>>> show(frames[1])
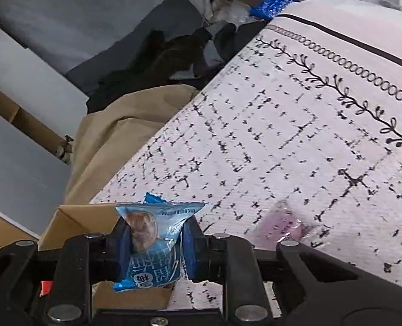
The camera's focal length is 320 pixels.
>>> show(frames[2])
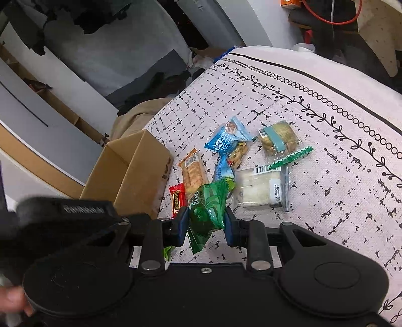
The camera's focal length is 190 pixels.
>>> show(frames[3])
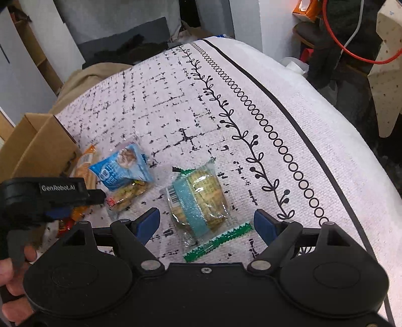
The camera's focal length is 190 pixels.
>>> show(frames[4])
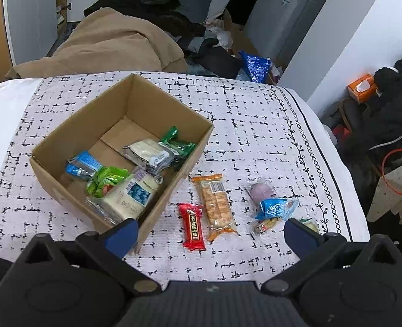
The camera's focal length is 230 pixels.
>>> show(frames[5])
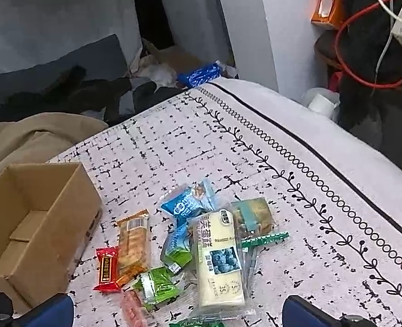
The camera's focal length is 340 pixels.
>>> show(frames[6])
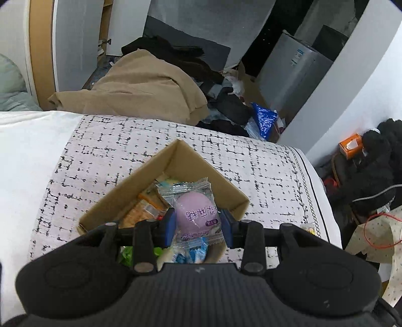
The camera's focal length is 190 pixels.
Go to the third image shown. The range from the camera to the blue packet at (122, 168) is 0.166 meters.
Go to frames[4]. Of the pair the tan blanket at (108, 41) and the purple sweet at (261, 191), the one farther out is the tan blanket.
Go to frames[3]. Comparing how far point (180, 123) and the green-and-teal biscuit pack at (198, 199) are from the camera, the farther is point (180, 123).
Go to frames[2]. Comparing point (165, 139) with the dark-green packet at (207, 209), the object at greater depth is point (165, 139).
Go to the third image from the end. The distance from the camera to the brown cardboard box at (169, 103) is 0.320 meters.
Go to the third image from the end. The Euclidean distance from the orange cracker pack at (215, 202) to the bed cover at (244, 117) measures 0.227 meters.
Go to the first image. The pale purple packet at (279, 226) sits 0.249 meters from the camera.
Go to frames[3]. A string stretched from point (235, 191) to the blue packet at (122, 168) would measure 0.111 meters.
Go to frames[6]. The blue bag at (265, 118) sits 1.094 meters from the camera.
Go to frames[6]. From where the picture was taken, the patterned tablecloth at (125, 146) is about 0.367 meters away.
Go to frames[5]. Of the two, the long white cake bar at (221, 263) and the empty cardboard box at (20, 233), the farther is the empty cardboard box.
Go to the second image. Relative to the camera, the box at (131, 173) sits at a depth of 0.285 meters.
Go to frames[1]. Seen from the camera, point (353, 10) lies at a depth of 0.345 meters.
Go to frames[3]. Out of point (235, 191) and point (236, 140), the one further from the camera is point (236, 140).
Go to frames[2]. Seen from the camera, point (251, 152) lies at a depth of 0.279 meters.
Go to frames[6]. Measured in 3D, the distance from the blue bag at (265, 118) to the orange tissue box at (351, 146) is 0.559 meters.
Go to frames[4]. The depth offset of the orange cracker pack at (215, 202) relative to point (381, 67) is -0.398 meters.
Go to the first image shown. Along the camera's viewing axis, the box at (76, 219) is 0.392 meters out.
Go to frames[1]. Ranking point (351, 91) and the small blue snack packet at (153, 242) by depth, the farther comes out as point (351, 91).
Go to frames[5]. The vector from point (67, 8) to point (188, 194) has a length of 1.825 meters.
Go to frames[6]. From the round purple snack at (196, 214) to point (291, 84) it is 1.314 meters.
